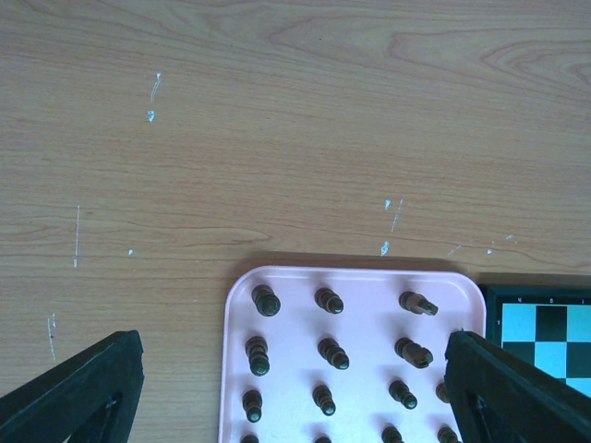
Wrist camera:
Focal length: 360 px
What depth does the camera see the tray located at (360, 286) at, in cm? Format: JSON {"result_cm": 30.3}
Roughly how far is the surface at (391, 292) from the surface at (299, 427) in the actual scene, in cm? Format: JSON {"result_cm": 13.4}
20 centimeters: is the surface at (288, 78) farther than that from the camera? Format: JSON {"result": true}
